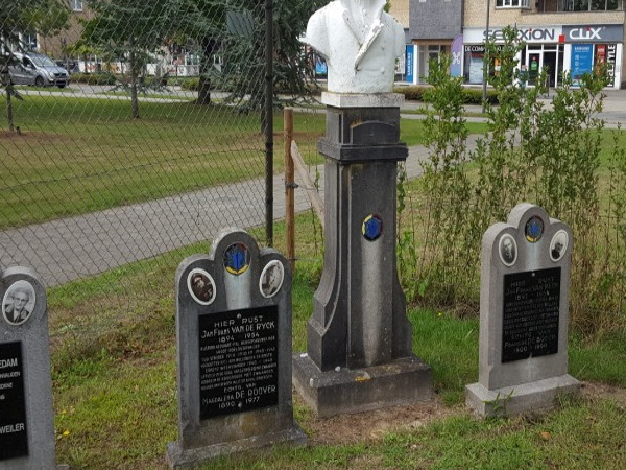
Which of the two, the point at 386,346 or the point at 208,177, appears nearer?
the point at 386,346

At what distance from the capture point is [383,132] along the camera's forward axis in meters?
5.10

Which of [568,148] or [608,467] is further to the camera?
[568,148]

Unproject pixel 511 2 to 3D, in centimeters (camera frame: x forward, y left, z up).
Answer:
(4671, -1189, 1391)

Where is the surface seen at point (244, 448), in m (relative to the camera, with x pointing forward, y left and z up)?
(4.52, 0.37, -1.19)

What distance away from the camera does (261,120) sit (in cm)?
969

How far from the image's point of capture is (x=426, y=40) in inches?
1935

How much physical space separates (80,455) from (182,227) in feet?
19.5

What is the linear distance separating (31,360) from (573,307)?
4.18 m

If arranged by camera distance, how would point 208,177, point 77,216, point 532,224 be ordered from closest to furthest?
1. point 532,224
2. point 77,216
3. point 208,177

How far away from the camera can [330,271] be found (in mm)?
5375

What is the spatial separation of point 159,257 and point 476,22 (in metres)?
41.7

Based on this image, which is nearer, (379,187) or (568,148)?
(379,187)

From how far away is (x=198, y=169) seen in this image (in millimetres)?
14245

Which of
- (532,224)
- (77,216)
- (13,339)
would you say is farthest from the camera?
(77,216)

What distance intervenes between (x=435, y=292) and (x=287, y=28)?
15596 millimetres

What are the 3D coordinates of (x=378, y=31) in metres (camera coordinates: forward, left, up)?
(5.05, -0.42, 1.30)

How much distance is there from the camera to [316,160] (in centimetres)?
1507

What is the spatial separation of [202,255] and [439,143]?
310cm

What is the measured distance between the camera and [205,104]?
31.8 feet

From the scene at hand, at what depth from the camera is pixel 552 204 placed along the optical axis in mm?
6405

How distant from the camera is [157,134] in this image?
13675mm

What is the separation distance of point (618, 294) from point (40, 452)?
465 cm
